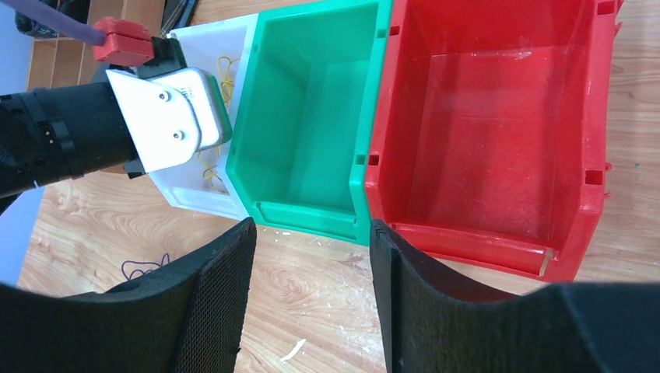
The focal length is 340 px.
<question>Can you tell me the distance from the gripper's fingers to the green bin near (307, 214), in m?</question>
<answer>About 0.119 m.</answer>
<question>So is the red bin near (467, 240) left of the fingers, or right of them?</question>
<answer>Right.</answer>
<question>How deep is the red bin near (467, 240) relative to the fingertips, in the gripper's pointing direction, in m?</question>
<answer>About 0.029 m.</answer>
